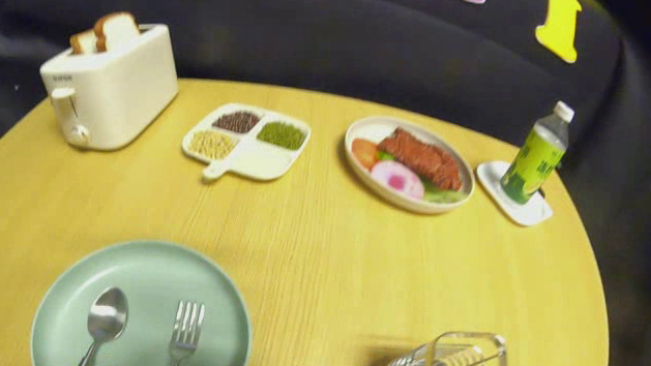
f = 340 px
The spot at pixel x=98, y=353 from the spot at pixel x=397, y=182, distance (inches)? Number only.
16.7
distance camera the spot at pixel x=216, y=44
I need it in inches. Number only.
25.4
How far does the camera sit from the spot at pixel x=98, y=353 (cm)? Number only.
20.7
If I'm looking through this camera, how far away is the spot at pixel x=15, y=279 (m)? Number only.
0.233
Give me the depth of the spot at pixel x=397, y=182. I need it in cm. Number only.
46.6
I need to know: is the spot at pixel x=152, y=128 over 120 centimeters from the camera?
no
